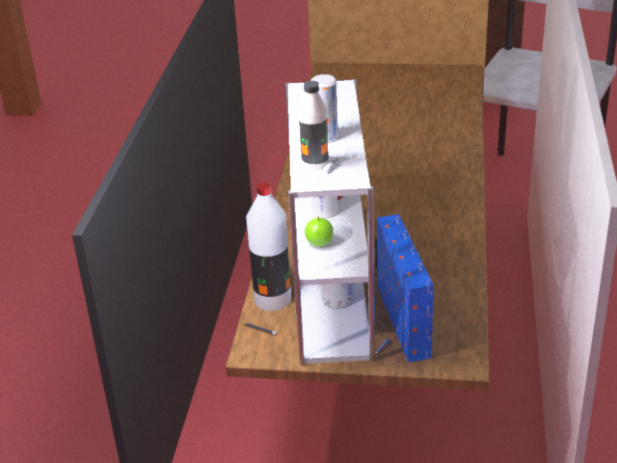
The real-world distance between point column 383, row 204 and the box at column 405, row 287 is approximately 0.63 meters.
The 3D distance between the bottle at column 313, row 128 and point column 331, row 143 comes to 0.15 meters.
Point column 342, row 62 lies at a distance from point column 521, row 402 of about 1.28 meters.
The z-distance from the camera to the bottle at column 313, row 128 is 1.98 meters.
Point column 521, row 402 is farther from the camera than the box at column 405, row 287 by 0.83 meters.
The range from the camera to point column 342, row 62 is 3.48 meters.
